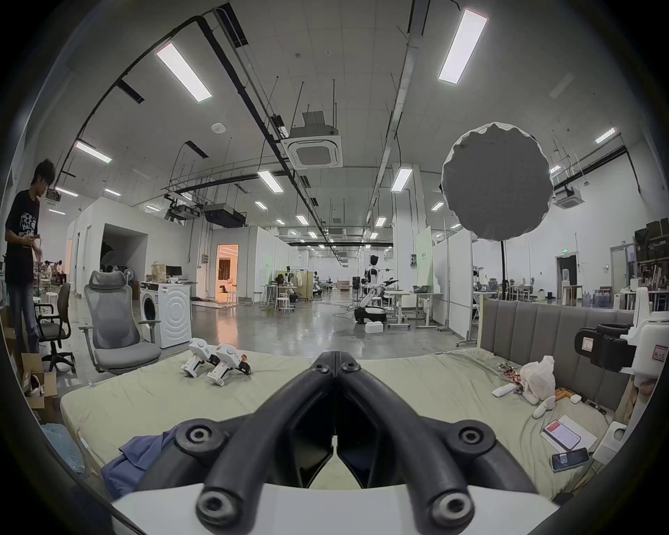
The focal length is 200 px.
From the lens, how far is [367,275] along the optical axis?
14.387 ft

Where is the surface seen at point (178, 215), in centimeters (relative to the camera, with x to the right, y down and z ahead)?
(-593.0, -198.7, 582.3)

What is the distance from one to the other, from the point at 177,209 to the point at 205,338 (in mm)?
5730

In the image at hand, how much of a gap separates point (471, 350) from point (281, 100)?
573.8cm

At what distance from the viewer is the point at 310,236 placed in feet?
26.116

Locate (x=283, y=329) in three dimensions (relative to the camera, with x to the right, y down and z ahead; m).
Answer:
(-1.035, 1.235, 3.745)

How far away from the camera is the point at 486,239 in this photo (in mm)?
1177

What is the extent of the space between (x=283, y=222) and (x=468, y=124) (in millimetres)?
7493

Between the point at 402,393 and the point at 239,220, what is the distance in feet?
25.005

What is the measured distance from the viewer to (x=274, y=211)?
7937mm

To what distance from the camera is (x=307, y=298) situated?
722.3 centimetres

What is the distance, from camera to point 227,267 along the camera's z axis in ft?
22.896

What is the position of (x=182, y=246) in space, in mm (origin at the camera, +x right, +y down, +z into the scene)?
(-5882, -819, 6133)

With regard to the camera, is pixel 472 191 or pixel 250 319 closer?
pixel 472 191

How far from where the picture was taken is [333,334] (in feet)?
11.466

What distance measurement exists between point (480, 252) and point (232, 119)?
430.25 inches

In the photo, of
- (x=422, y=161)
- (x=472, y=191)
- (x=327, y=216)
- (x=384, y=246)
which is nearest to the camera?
(x=472, y=191)

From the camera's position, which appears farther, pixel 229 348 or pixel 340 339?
pixel 340 339

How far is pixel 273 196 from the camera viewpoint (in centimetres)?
751.3

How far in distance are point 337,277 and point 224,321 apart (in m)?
4.457

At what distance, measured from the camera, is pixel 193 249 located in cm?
633.9

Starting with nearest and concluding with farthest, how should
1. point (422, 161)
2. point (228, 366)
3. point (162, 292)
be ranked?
point (228, 366)
point (162, 292)
point (422, 161)

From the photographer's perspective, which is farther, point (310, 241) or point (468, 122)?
point (310, 241)
